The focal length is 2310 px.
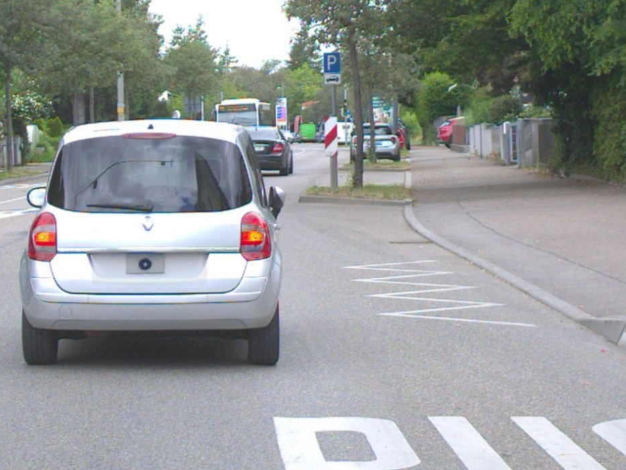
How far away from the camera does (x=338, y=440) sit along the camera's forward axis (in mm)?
11269

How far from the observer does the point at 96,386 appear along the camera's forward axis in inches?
537

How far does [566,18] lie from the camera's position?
41568mm

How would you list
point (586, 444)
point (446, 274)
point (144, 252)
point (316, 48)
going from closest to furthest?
point (586, 444) < point (144, 252) < point (446, 274) < point (316, 48)

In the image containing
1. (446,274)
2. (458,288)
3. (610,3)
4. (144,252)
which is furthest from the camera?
(610,3)

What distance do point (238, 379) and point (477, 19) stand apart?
29.8 meters

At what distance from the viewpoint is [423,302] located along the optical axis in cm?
2015

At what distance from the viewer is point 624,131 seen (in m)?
43.0

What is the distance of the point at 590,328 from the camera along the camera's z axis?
17918 mm

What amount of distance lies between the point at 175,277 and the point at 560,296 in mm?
7346

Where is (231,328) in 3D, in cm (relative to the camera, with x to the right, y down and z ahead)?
(-49, 55, 1381)

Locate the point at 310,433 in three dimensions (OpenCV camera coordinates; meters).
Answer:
(-0.01, 0.99, 11.63)

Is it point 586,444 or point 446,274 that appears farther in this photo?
point 446,274

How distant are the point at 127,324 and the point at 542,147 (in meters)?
48.2

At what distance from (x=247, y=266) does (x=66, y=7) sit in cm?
5787

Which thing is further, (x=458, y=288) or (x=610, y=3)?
(x=610, y=3)

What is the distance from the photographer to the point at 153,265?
13.9 m

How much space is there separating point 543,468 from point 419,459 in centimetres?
62

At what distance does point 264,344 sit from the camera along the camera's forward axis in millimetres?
14346

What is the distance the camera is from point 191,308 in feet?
45.3

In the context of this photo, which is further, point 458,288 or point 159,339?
point 458,288

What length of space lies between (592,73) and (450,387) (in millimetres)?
32914

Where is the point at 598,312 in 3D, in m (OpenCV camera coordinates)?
(2.30, 0.62, 18.81)
